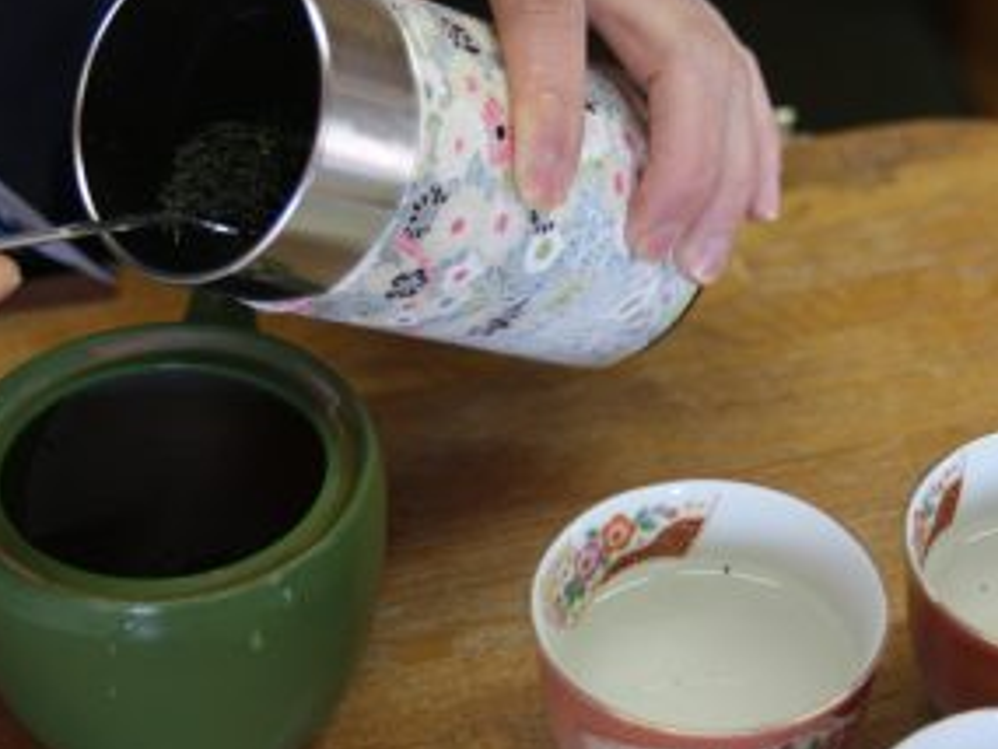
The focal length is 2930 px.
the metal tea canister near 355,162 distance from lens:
61.1 cm.
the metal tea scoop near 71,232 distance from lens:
62.8 cm.
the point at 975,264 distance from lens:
82.6 cm.
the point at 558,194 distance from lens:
66.1 cm.
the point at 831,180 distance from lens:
86.0 cm.
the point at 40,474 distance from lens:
66.4 cm.
